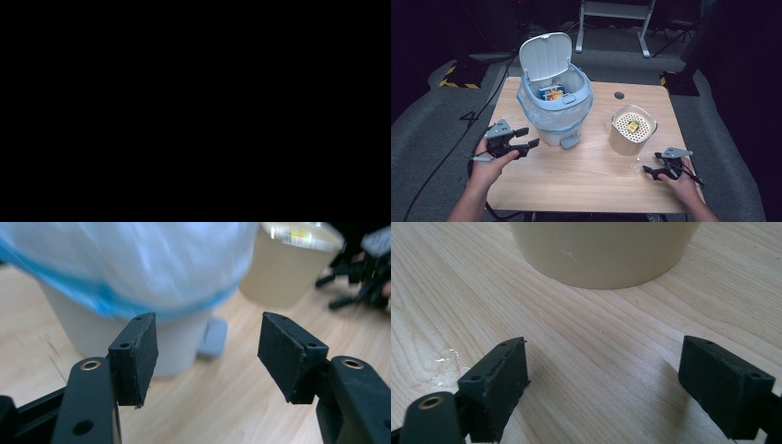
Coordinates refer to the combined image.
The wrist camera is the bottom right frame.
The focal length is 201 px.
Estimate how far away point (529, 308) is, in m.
0.123
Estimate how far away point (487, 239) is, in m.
0.156
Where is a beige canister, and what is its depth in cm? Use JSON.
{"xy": [603, 250], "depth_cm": 10.3}
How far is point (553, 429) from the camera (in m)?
0.091
